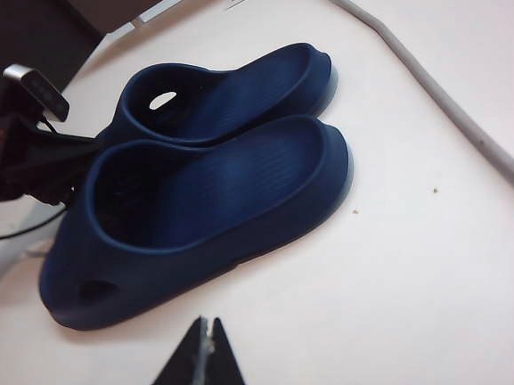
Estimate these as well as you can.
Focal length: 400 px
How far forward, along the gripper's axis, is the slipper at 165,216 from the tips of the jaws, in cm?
17.2
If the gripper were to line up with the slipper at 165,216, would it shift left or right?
left
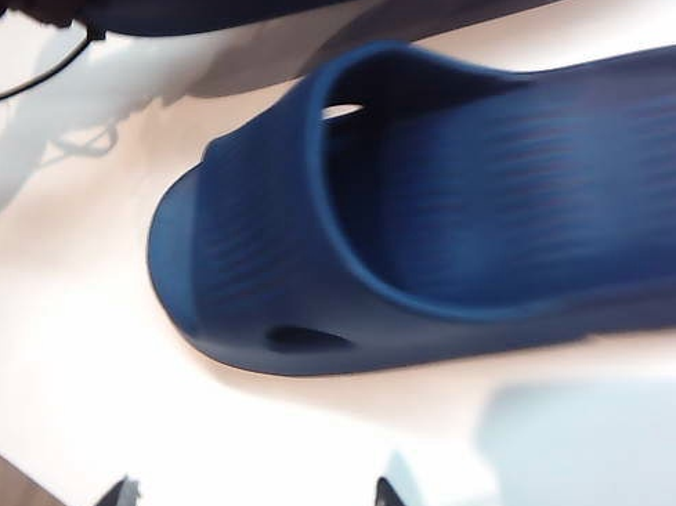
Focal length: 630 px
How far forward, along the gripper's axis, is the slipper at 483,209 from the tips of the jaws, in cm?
13.9
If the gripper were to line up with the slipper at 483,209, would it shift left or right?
right
